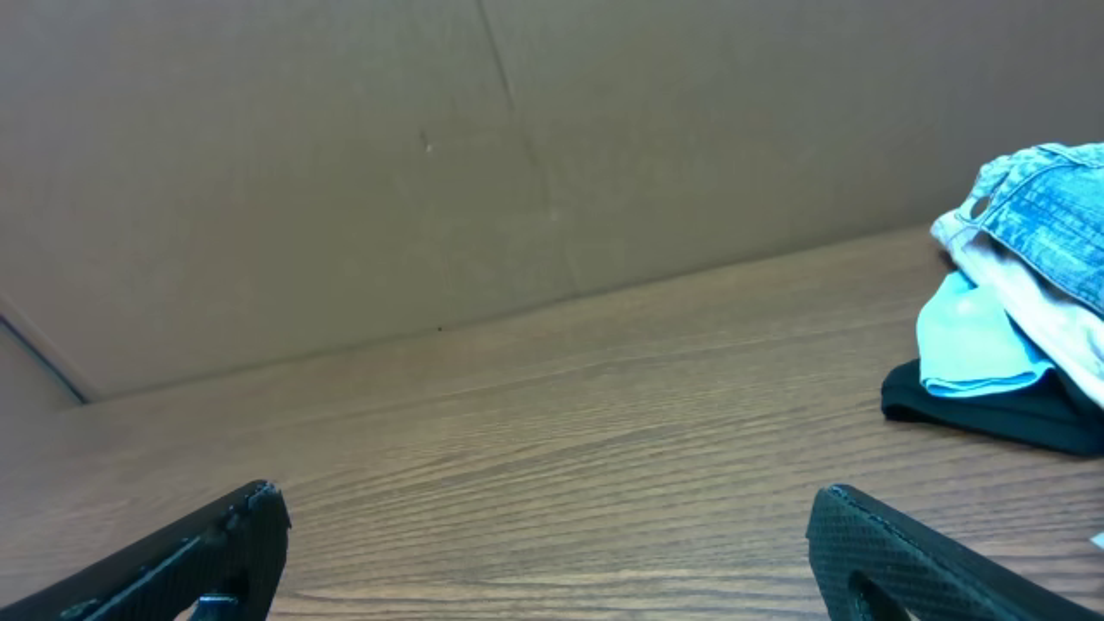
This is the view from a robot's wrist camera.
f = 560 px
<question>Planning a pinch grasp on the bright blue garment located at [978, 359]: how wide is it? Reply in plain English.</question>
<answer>My estimate is 2.6 in.</answer>
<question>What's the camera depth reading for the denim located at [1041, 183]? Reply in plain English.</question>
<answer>Somewhere near 13.9 in.</answer>
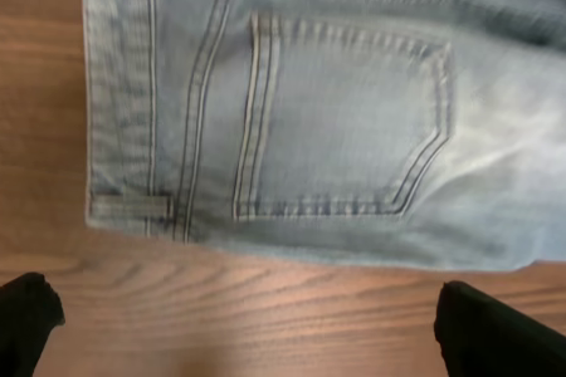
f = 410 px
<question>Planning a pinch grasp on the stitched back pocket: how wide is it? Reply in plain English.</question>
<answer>My estimate is 5.4 in.</answer>
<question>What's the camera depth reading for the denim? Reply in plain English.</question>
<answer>Somewhere near 10.3 in.</answer>
